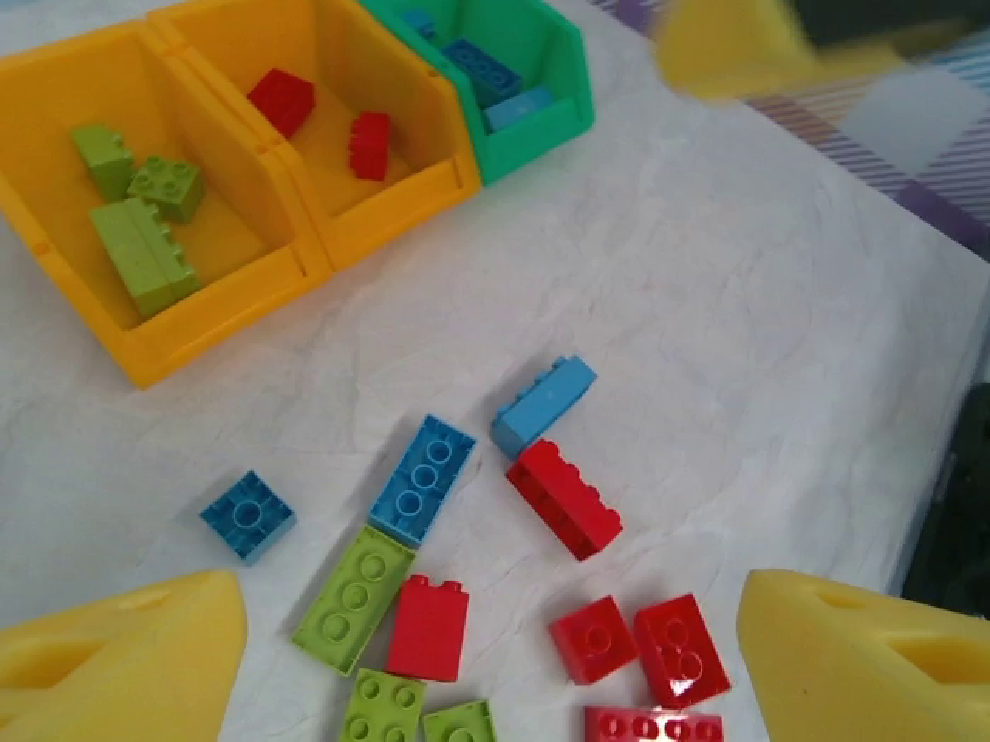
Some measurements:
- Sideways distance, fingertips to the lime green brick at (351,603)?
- 0.065 m left
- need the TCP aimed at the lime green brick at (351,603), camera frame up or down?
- Down
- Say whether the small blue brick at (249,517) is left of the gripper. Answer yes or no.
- Yes
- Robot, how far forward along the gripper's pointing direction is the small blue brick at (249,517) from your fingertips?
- 0.164 m
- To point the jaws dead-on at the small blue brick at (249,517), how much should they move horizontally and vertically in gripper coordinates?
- 0.115 m left, 0.118 m down
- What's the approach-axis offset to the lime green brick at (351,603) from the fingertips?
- 0.146 m
